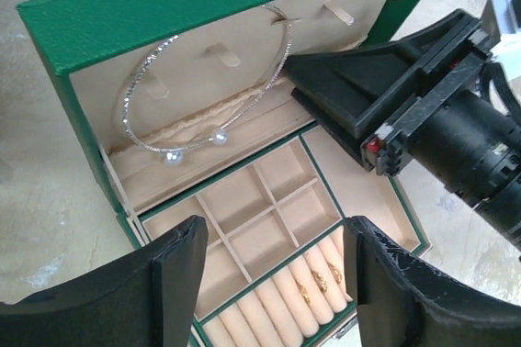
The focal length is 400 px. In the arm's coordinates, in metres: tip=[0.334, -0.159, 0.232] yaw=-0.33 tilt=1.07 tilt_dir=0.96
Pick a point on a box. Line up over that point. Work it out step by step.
Box: at (274, 185)
Spot straight below the gripper: (176, 224)
Gap right in the image: about 0.071 m
Gap up in the image: about 0.033 m
Image right, in the arm's axes = (cos(yaw), sin(yaw)) = (cos(-0.33), sin(-0.33)) = (0.946, -0.324)
Image up, in the arm's axes = (-sin(yaw), cos(yaw)) = (0.324, 0.946)
Move = gap right * image right + gap up * image up = 0.071 * (0.946, -0.324) + 0.033 * (0.324, 0.946) = (0.078, 0.008) m
New position = tip + move = (0.334, -0.159) + (0.078, 0.008) = (0.412, -0.151) m
Length of the move = sqrt(0.078^2 + 0.008^2) = 0.078 m
Lined up to begin with (within 0.02 m)? 0.078 >= 0.02, so no
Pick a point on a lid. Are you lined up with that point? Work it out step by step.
Lid: at (98, 26)
Spot straight below the gripper: (176, 224)
Gap right in the image: about -0.067 m
Gap up in the image: about 0.067 m
Image right, in the arm's axes = (cos(yaw), sin(yaw)) = (cos(-0.33), sin(-0.33)) = (0.946, -0.324)
Image up, in the arm's axes = (-sin(yaw), cos(yaw)) = (0.324, 0.946)
Move = gap right * image right + gap up * image up = -0.067 * (0.946, -0.324) + 0.067 * (0.324, 0.946) = (-0.042, 0.085) m
New position = tip + move = (0.334, -0.159) + (-0.042, 0.085) = (0.292, -0.074) m
Length of the move = sqrt((-0.042)^2 + 0.085^2) = 0.095 m
Lined up (within 0.02 m)? 0.095 >= 0.02, so no
